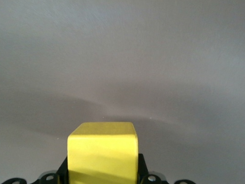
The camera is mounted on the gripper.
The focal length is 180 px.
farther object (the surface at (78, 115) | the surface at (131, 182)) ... The surface at (78, 115)
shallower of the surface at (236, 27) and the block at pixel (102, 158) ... The block at pixel (102, 158)
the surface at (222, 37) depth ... 201mm
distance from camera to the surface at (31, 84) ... 219mm
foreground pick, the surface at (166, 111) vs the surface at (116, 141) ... The surface at (116, 141)
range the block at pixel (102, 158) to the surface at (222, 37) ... 183mm
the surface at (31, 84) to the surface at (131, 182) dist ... 171mm
